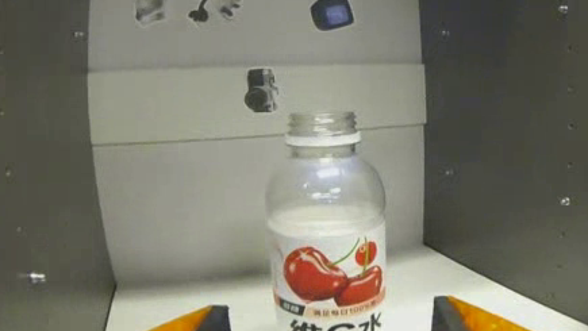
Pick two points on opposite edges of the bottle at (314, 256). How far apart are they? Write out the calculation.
Actual size ≈ 5.8 cm
Edge pixels: (271, 258), (386, 253)
Apparent size = √((386 − 271)² + (258 − 253)²) = 115 px
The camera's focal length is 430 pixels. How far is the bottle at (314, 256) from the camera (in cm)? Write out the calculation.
Depth = focal length × actual size / apparent size = 430 × 5.8 / 115 = 21.7 cm
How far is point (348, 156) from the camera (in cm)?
21.5
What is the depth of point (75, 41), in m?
0.313
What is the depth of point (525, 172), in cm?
33.2
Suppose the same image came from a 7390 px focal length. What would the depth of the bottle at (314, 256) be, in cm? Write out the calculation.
Depth = focal length × actual size / apparent size = 7390 × 5.8 / 115 = 372.7 cm
